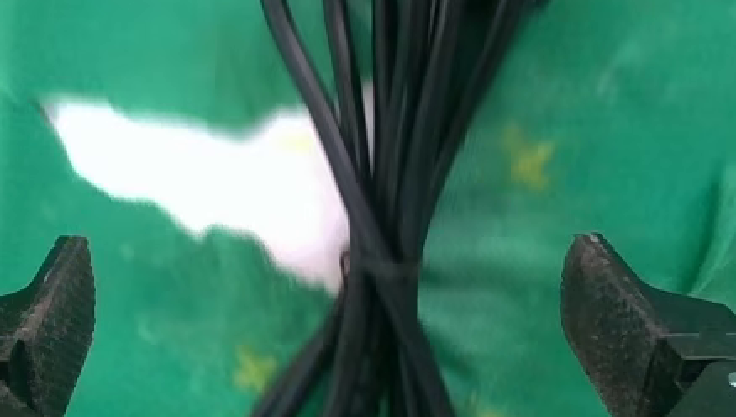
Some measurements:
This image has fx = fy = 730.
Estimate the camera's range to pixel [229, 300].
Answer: 21.8cm
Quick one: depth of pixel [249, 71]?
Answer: 21.6cm
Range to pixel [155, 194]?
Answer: 22.0cm
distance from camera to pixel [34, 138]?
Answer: 22.6cm
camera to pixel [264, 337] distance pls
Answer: 21.6cm
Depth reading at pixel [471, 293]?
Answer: 20.8cm
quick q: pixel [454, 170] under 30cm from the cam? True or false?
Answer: True
